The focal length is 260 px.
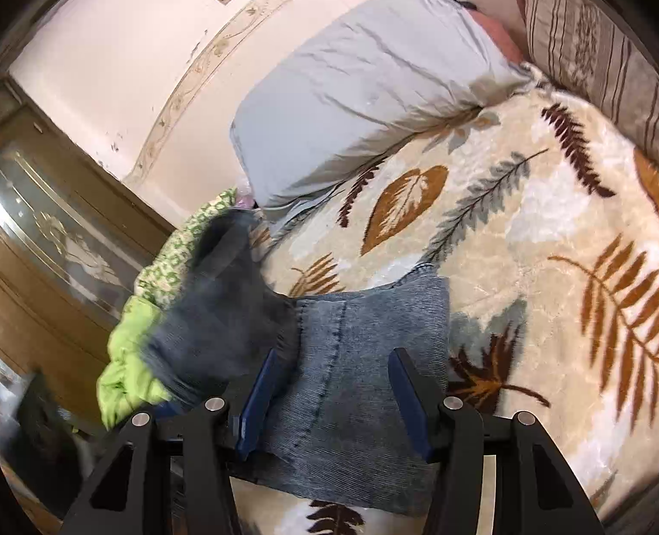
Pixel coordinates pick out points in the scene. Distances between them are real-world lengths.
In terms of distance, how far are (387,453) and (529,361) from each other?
0.120 meters

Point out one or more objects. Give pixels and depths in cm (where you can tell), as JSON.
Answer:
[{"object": "green cloth", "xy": [127, 368], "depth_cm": 49.2}, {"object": "grey pillow", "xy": [359, 89], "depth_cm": 41.5}, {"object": "blanket", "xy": [517, 213], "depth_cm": 22.0}, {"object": "wooden cabinet", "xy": [46, 247]}, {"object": "pants", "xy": [222, 299]}]

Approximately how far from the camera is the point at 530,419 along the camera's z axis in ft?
0.188

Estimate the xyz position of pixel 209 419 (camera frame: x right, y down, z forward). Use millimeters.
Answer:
(-38, 47, 66)

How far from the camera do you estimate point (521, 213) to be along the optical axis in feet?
0.714

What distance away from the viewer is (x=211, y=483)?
0.043 metres

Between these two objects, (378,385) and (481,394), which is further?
(378,385)

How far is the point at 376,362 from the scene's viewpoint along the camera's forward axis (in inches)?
8.03

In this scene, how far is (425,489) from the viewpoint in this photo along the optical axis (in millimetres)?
118

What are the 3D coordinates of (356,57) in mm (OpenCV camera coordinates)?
(54, -424, 405)

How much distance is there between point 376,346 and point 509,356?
11.1 centimetres

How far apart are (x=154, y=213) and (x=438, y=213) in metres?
1.308

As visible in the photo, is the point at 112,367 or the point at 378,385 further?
the point at 112,367

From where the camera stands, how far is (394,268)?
30.4 cm

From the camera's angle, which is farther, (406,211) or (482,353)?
(406,211)

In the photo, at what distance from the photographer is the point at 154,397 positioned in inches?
18.61

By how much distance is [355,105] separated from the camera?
1.399 feet

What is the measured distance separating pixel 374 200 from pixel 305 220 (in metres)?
0.180
